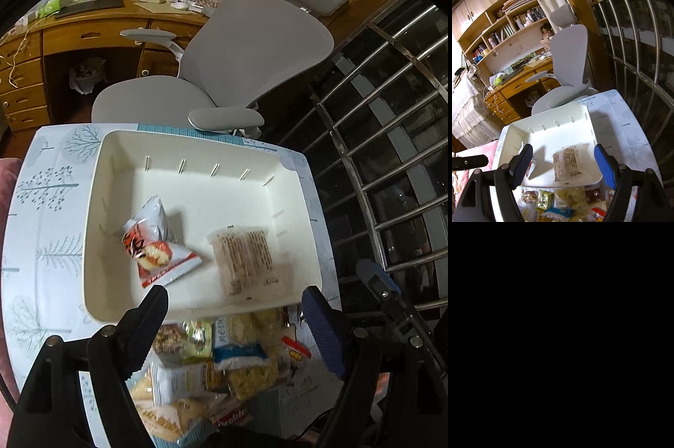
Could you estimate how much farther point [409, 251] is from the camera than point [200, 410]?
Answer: Depth difference is 17.1 cm.
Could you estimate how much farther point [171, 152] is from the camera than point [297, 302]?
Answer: Depth difference is 4.8 cm.
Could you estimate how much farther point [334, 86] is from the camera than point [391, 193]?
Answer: Depth difference is 11.4 cm.
